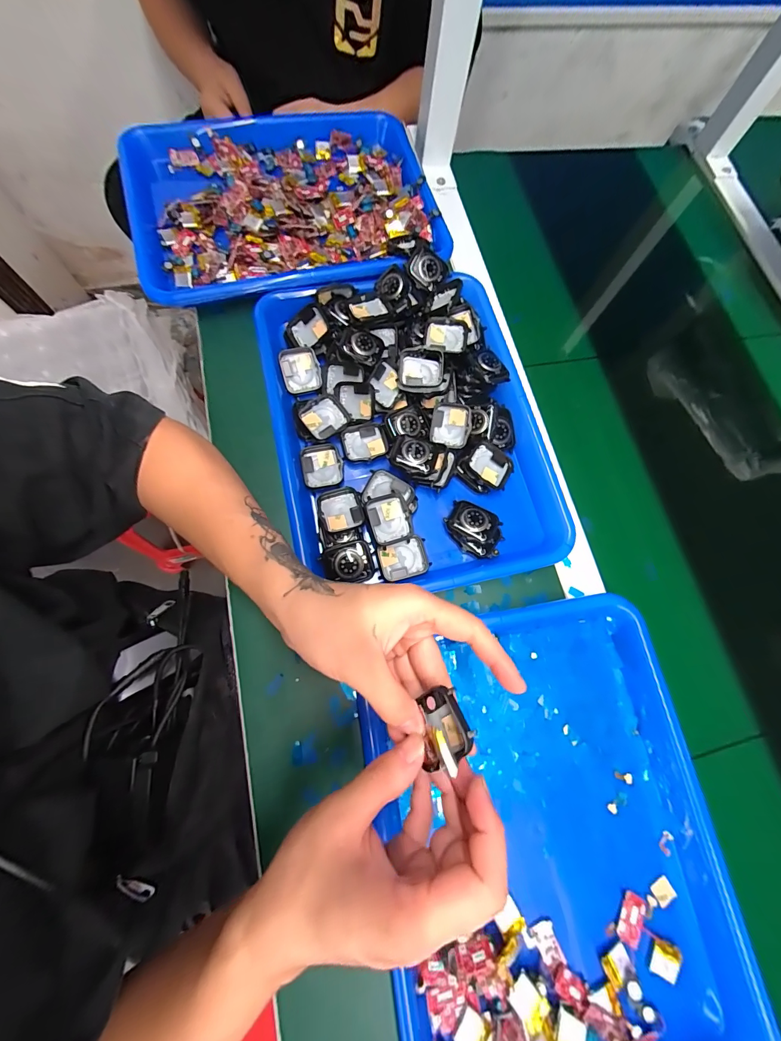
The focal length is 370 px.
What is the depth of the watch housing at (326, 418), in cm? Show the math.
Endpoints: (309, 400), (331, 436)
True span: about 4.1 cm
Apparent span = sqrt((331 - 309)^2 + (436 - 400)^2) = 42 px
Distance from the camera = focal length * true span / apparent span = 370 * 4.1 / 42 = 36.1 cm
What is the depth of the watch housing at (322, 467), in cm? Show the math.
Endpoints: (321, 444), (321, 489)
True span: about 4.3 cm
Apparent span = 489 - 444 = 45 px
Distance from the camera = focal length * true span / apparent span = 370 * 4.3 / 45 = 35.4 cm
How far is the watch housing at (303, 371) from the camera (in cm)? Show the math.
Endpoints: (300, 347), (300, 395)
True span: about 4.9 cm
Apparent span = 395 - 347 = 48 px
Distance from the camera = focal length * true span / apparent span = 370 * 4.9 / 48 = 37.8 cm
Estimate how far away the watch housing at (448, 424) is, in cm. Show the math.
Endpoints: (452, 404), (452, 449)
True span: about 4.5 cm
Apparent span = 449 - 404 = 45 px
Distance from the camera = focal length * true span / apparent span = 370 * 4.5 / 45 = 37.0 cm
